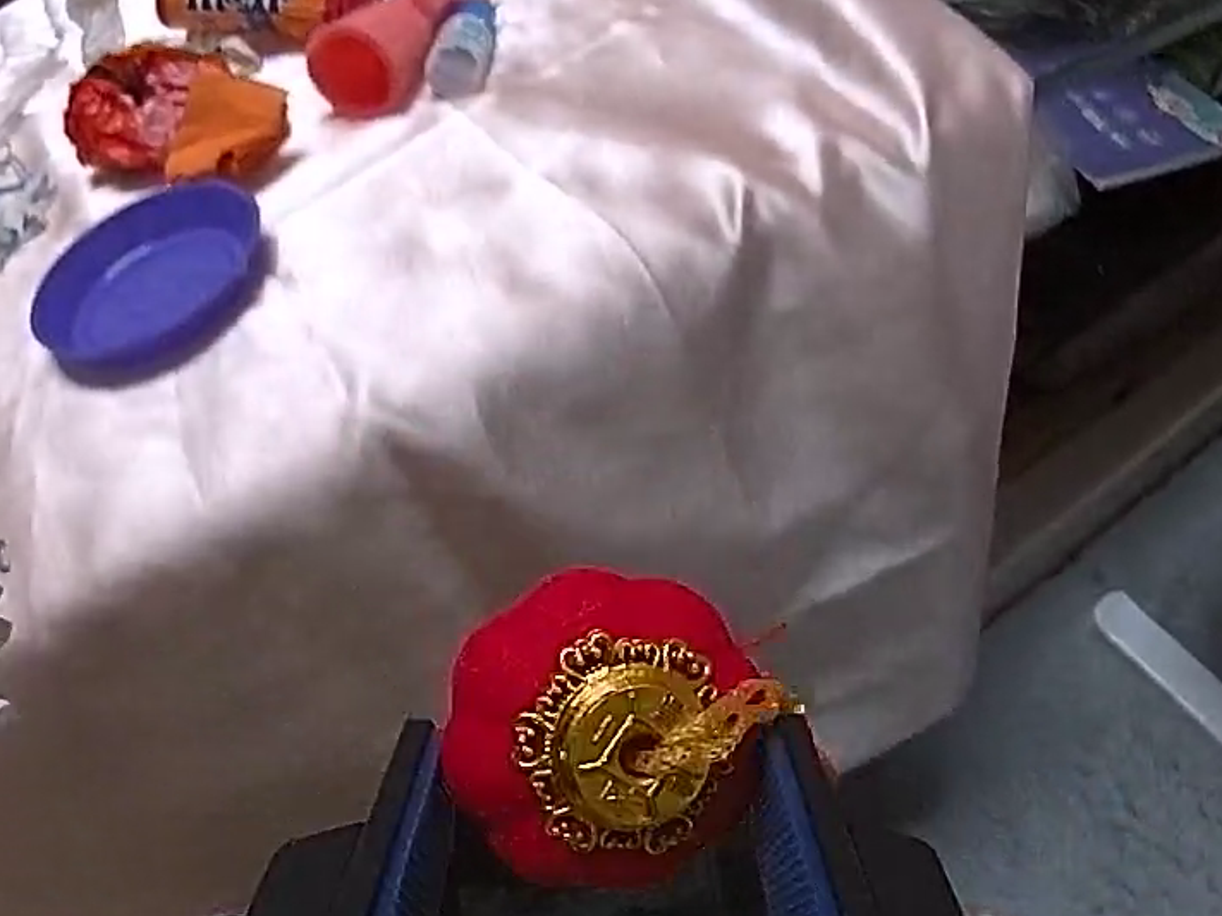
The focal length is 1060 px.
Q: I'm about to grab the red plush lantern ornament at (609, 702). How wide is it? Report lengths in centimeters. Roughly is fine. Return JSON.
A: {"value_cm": 3}
